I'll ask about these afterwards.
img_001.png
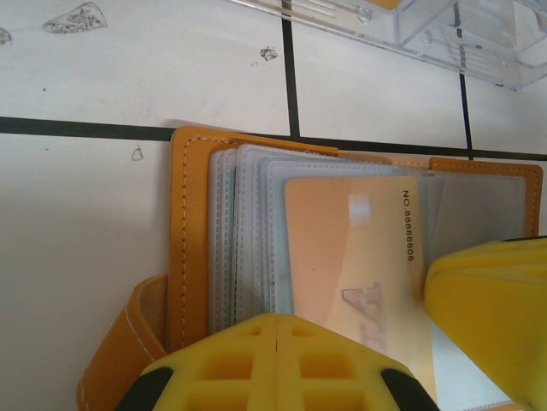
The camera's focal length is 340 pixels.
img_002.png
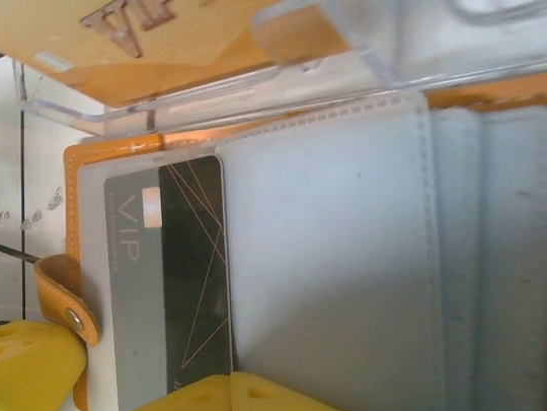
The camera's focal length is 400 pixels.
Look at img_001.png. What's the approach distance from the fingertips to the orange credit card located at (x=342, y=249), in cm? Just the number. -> 1.8
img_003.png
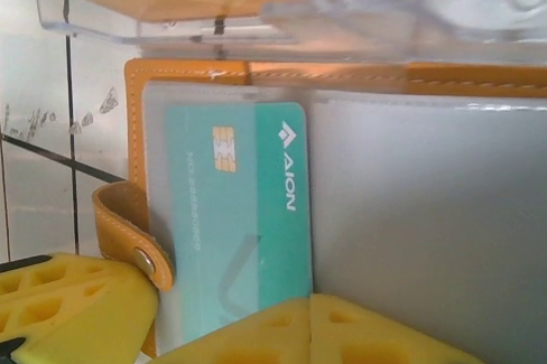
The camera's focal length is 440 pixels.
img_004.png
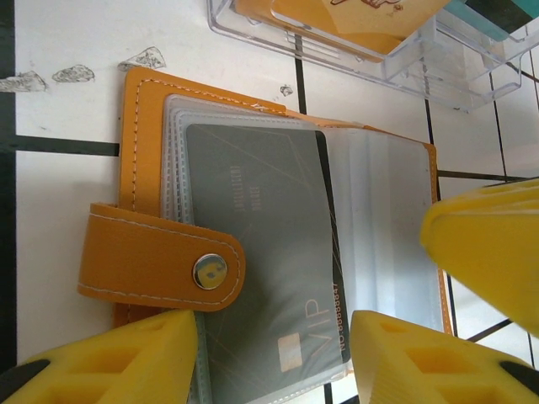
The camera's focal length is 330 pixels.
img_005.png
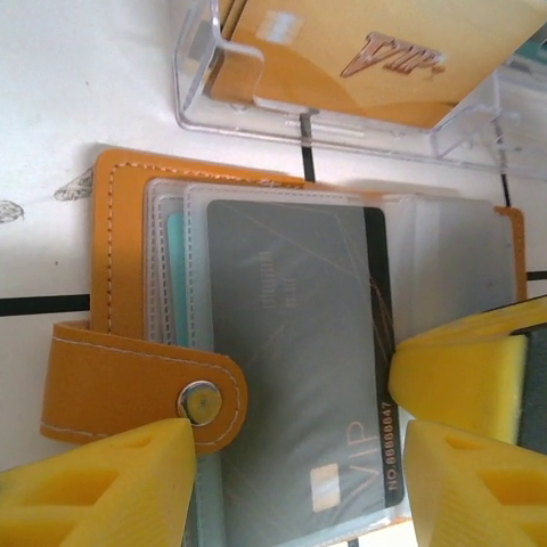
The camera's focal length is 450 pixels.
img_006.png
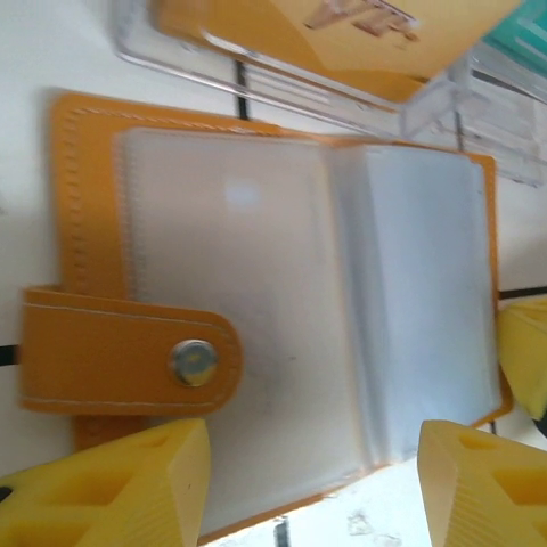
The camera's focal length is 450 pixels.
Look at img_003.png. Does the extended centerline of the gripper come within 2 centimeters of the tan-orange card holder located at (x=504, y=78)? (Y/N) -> N
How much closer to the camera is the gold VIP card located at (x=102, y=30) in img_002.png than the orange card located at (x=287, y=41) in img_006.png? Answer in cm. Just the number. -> 3.4
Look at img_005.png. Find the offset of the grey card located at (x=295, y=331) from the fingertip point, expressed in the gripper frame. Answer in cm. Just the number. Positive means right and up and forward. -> (-0.1, +0.7, +3.1)
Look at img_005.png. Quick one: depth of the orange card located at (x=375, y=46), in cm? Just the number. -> 12.2
